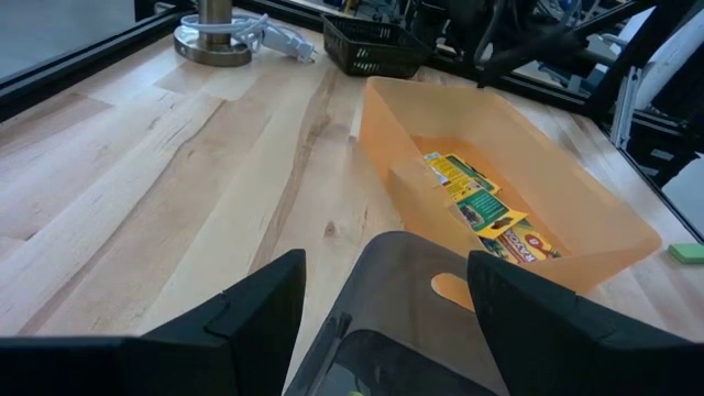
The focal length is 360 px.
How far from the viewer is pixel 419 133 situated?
448mm

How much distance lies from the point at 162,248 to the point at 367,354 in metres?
0.153

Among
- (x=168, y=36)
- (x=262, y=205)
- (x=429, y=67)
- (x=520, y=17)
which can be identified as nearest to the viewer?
(x=262, y=205)

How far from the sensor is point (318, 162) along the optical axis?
0.356 m

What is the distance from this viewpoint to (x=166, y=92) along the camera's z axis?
1.234ft

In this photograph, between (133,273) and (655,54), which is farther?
(655,54)

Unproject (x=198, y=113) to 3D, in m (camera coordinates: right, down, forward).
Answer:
(-0.160, -0.090, 0.363)

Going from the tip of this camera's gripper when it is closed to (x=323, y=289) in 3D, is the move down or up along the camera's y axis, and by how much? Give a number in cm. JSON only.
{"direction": "down", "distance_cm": 4.2}

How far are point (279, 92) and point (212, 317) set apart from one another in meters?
0.414

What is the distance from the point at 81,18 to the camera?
228.5cm

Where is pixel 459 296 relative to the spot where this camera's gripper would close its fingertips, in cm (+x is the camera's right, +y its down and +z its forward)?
(5.0, 3.5, 9.4)

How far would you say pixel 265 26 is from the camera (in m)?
0.483

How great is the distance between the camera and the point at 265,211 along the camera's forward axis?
0.288 m

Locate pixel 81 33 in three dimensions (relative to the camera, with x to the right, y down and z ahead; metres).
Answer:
(-1.653, -1.017, 2.132)

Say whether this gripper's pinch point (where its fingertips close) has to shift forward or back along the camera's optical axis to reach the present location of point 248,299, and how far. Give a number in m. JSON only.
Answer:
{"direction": "back", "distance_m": 0.037}

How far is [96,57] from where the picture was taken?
1.217ft

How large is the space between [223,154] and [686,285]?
481mm

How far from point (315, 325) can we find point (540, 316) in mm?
178

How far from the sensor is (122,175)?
0.906ft

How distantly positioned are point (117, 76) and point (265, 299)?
0.411 metres

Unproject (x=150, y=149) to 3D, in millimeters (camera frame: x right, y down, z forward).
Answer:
(-177, -45, 306)

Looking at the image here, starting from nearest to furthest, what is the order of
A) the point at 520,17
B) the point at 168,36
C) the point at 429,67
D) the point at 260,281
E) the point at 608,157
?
the point at 260,281 → the point at 520,17 → the point at 168,36 → the point at 608,157 → the point at 429,67

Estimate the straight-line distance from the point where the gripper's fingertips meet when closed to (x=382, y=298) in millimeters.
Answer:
108

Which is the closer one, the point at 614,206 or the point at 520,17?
the point at 614,206

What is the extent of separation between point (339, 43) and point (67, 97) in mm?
349

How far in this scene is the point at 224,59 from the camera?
44.9 cm
